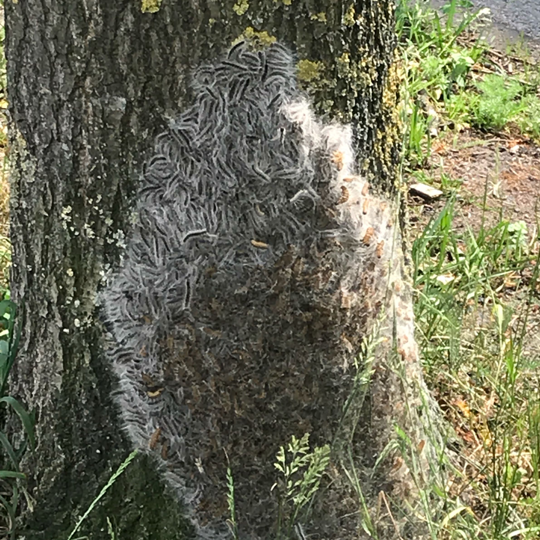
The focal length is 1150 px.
- What's the camera's distance to the crusty lichen @ <255, 39>?
- That's 3 ft.
- Tell me the distance from the viewpoint to the wood chip.
- 5 ft.
